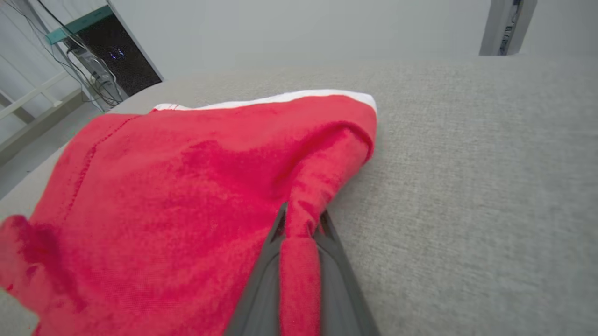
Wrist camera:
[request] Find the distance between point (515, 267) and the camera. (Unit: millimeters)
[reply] 104 mm.
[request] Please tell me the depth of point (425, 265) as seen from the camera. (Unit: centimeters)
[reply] Around 11.3 cm.
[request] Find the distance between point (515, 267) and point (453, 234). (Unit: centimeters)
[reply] Around 2.8 cm, point to point.
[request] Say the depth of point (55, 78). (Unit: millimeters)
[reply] 1384 mm.
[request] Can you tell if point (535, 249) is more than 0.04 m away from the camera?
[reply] yes
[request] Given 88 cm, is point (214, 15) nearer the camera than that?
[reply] yes
